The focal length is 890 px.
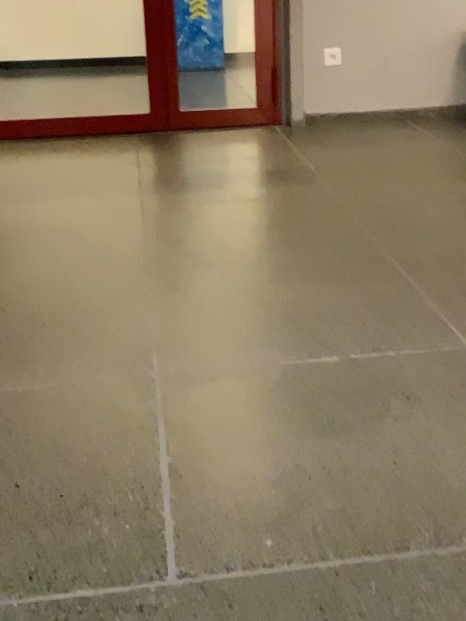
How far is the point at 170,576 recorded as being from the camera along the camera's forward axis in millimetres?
1390

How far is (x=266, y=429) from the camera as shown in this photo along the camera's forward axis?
1.77 metres

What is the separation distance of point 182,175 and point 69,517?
2324 mm

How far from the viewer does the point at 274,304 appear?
2.36 m

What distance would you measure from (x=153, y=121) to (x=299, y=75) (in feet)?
2.57

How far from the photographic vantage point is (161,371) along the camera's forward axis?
2017mm

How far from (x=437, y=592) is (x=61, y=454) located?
0.73 metres

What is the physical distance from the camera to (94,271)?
8.66ft

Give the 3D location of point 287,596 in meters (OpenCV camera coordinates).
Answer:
(0.08, 0.41, 1.34)

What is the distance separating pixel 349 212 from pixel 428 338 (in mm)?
1032

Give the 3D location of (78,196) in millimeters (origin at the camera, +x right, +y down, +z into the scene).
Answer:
(-599, -443, 3433)

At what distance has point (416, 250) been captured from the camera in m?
2.71

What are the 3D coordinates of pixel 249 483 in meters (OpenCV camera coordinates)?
(0.03, 0.30, 1.61)

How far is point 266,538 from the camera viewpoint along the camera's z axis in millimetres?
1462

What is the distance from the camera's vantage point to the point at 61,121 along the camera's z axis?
448 cm

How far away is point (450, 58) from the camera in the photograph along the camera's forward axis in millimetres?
4474
